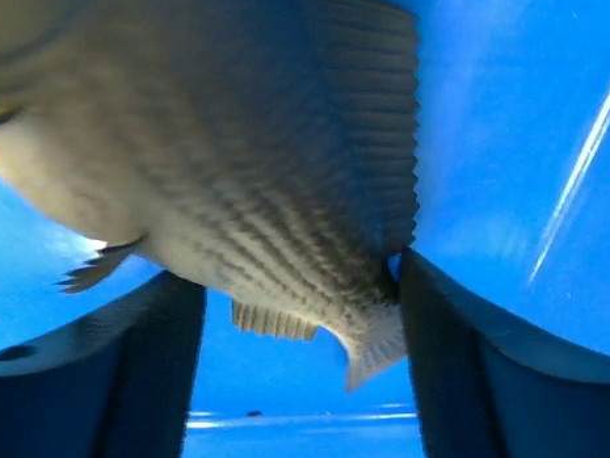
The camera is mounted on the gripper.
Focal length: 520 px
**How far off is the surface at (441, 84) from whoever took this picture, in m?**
0.118 m

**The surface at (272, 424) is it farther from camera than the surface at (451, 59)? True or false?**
true

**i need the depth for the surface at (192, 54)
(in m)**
0.091 m

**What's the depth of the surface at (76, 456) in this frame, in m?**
0.053 m

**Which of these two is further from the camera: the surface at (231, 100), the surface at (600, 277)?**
the surface at (600, 277)

